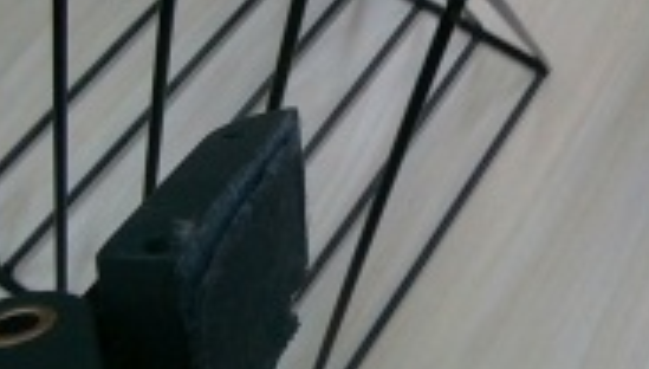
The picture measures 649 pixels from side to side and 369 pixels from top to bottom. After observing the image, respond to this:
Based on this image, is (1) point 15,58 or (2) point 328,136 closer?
(2) point 328,136

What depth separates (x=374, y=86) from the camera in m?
0.33

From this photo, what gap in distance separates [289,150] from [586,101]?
262 millimetres

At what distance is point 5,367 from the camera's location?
0.224 feet

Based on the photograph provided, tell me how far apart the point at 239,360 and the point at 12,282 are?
9.98 inches

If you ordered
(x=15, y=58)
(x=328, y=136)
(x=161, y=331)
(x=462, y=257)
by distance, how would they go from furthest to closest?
1. (x=15, y=58)
2. (x=328, y=136)
3. (x=462, y=257)
4. (x=161, y=331)

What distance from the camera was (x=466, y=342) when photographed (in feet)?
0.96

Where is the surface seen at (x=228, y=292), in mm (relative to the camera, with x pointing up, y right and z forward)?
(-10, -8, 77)

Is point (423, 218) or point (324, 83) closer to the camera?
point (423, 218)

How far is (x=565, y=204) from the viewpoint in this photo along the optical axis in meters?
0.31

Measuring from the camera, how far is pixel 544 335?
290 mm

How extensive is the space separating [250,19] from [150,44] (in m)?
0.04

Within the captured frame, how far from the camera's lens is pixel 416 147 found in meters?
0.32

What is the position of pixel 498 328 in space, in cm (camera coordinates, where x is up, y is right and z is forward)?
(-5.5, 6.7, 29.3)

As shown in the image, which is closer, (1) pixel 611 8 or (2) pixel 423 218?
(2) pixel 423 218

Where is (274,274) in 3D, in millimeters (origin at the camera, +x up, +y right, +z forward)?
(-10, -5, 87)

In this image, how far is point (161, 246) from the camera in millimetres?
74

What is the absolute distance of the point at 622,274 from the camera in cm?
29.5

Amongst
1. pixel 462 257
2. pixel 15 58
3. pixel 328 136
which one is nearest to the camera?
pixel 462 257

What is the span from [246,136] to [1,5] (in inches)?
12.30

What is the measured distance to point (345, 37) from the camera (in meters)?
0.34

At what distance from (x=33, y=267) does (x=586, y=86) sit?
23.2 centimetres
